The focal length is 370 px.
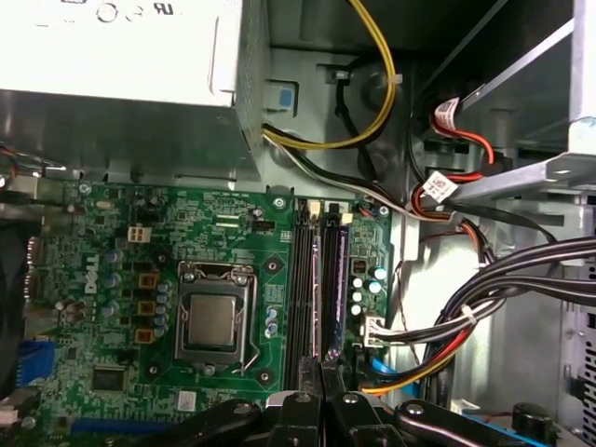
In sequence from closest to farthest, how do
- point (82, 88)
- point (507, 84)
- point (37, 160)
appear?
point (82, 88), point (507, 84), point (37, 160)

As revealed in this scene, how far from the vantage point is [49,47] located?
0.111m

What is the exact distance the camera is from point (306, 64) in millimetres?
270

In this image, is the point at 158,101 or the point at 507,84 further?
the point at 507,84

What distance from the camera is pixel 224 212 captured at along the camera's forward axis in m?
0.254

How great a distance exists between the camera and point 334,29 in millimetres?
240

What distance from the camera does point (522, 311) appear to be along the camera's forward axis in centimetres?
28.0

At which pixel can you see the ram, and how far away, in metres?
(341,279), 0.239 metres

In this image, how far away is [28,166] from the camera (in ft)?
0.729

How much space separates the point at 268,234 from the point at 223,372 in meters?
0.099

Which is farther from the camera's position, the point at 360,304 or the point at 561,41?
the point at 360,304

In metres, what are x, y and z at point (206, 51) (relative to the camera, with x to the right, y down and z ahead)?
(-0.028, -0.055, 0.113)

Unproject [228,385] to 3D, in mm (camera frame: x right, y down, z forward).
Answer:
(-46, 106, 250)

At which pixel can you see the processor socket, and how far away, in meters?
[211, 322], 0.244 meters

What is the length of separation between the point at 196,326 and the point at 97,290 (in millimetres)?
73

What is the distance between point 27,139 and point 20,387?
16.9 cm

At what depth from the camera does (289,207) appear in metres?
0.255

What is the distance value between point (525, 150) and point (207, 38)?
25.0cm

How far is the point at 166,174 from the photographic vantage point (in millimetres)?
254
